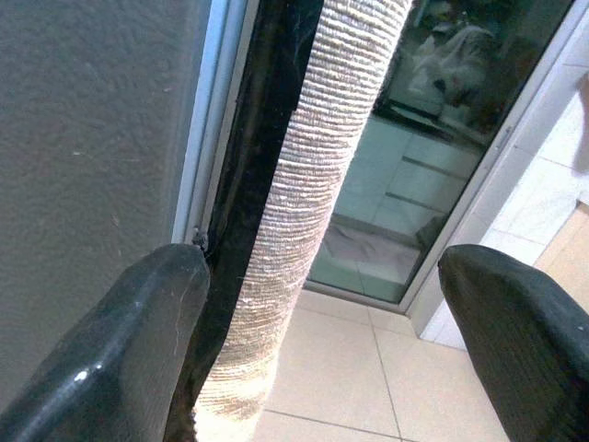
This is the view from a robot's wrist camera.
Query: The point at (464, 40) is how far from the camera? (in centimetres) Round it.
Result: 102
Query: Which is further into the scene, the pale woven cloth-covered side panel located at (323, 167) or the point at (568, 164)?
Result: point at (568, 164)
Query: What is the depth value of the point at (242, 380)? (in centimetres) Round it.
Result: 11
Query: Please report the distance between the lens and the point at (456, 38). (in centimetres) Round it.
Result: 101
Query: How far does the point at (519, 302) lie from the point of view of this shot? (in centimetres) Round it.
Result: 7
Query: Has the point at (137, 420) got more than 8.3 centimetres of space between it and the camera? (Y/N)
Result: N
